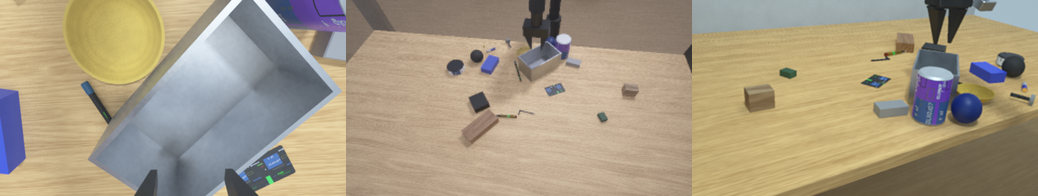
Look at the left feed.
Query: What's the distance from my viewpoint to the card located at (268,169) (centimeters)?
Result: 28
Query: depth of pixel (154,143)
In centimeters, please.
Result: 26
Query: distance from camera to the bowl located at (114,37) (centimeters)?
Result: 22
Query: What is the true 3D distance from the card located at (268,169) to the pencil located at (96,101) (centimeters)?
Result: 25
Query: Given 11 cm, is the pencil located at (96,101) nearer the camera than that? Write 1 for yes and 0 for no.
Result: 0
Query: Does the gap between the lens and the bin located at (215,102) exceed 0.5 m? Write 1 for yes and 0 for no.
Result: 0
